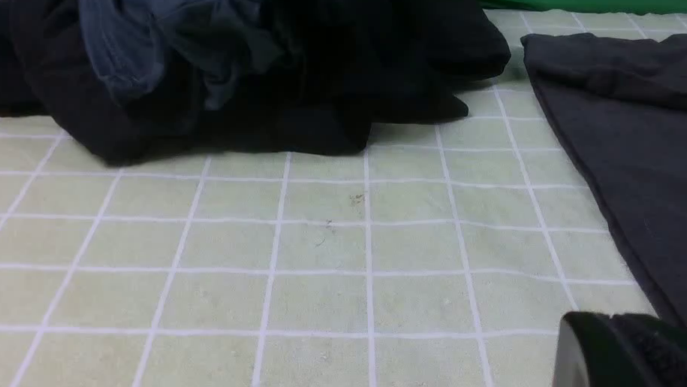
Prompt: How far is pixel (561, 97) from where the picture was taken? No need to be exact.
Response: 46 cm

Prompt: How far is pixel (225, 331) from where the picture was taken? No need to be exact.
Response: 30 cm

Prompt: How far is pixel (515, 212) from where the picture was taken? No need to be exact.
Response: 38 cm

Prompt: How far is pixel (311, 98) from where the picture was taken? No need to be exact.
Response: 40 cm

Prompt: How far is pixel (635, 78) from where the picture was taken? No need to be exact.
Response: 46 cm

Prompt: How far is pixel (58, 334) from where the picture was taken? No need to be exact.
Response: 30 cm

